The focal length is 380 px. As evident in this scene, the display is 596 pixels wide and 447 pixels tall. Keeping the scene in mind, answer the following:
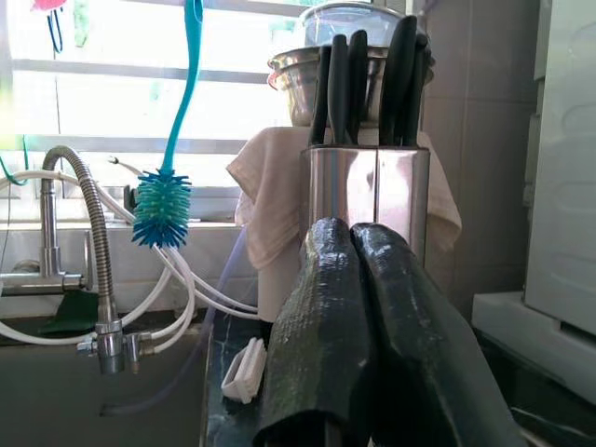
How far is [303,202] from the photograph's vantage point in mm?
395

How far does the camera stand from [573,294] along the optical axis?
1.391 ft

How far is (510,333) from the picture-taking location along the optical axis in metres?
0.502

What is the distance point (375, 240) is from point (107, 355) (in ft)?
1.249

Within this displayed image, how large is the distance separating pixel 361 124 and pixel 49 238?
0.410m

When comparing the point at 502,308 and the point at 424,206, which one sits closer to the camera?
the point at 424,206

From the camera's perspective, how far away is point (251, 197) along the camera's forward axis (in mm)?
490

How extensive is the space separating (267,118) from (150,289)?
31.2 centimetres

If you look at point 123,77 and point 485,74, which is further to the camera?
point 485,74

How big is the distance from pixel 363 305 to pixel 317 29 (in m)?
0.461

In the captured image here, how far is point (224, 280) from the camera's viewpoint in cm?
53.2

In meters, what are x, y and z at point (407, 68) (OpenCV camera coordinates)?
(0.099, -0.132, 0.339)

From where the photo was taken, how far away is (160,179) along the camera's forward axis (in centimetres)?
41.1

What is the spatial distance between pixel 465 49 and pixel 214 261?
521mm

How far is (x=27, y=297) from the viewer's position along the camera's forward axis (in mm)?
486

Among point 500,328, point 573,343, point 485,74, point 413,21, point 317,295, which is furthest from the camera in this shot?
point 485,74

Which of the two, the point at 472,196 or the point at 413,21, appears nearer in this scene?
the point at 413,21

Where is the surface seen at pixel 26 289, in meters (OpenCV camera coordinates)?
(-0.340, 0.094, 0.468)

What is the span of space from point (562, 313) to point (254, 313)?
1.233ft

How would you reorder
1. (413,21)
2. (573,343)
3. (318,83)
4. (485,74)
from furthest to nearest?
(485,74) → (573,343) → (318,83) → (413,21)

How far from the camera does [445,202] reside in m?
0.459

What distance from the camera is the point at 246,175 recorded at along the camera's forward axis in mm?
442

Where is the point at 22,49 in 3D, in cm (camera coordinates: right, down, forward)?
(-38.7, -23.1, 53.1)
